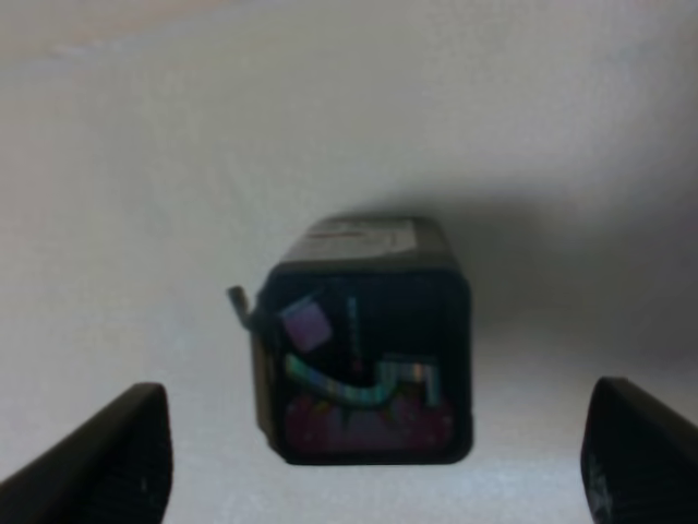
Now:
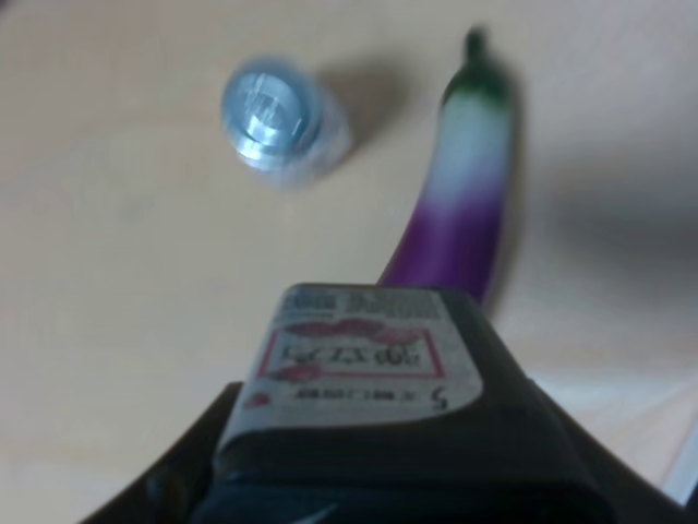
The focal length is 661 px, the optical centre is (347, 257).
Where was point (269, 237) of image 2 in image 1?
out of view
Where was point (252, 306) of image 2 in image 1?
out of view
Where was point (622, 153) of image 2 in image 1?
out of view
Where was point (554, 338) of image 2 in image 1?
out of view
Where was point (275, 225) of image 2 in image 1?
out of view
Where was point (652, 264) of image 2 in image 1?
out of view
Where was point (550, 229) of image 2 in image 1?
out of view
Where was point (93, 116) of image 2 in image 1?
out of view
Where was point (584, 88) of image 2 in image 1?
out of view
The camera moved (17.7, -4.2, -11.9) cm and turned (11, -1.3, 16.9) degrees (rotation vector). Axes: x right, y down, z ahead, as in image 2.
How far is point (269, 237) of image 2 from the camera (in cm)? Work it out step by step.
In image 1: out of view, so can't triangulate
Depth ≈ 30.2 cm
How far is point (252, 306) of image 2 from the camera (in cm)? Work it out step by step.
In image 1: out of view, so can't triangulate
Depth ≈ 30.2 cm
